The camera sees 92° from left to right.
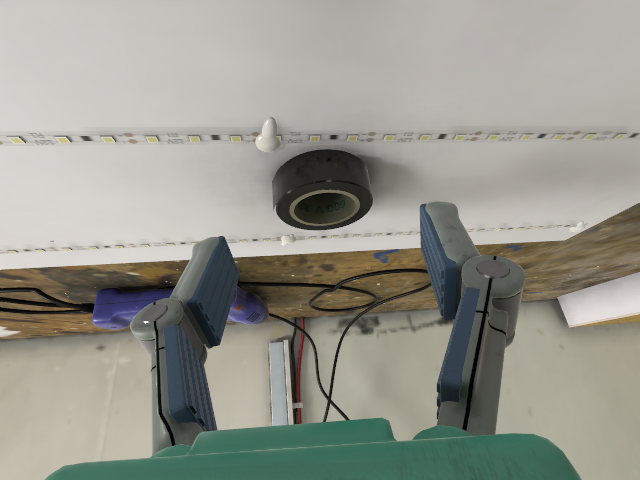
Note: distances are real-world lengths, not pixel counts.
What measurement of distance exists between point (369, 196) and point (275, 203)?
45 millimetres

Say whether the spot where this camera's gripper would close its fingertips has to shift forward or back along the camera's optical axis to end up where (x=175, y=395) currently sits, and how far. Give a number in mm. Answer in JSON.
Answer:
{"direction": "back", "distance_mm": 58}

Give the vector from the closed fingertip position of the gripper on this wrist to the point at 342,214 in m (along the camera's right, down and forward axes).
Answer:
(0.011, -0.019, 0.042)

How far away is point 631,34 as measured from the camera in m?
0.10

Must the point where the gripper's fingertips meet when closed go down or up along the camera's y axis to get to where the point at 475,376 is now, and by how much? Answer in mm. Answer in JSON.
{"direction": "down", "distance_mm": 21}

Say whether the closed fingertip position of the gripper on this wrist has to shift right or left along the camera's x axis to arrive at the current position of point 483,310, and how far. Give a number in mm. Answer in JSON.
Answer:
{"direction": "right", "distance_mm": 37}

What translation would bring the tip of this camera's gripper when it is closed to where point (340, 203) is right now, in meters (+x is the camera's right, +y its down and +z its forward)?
(0.010, -0.026, 0.045)

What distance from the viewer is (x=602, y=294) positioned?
0.54 metres

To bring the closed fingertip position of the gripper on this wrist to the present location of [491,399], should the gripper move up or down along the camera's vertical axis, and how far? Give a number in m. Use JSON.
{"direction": "down", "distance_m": 0.026}

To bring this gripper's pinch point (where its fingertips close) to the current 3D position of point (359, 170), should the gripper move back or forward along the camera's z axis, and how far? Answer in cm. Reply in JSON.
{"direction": "forward", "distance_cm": 1.8}

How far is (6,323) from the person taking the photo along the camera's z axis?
0.43 metres

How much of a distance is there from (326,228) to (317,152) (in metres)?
0.05

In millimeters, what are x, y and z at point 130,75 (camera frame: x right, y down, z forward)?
(-62, -54, 101)

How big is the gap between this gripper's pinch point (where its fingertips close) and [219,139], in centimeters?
6.5

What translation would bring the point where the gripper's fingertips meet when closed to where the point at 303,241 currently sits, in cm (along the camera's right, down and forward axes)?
(-1.4, -0.4, 10.8)

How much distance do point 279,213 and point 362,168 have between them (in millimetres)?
47

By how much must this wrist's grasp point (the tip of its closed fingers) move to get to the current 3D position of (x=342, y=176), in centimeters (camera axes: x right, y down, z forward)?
(0.9, -3.3, 1.0)

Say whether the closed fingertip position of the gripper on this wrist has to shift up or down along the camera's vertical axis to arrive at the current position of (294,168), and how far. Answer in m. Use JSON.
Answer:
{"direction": "up", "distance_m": 0.038}

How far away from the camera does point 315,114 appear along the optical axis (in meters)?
0.12

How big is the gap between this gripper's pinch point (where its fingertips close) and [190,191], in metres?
0.08
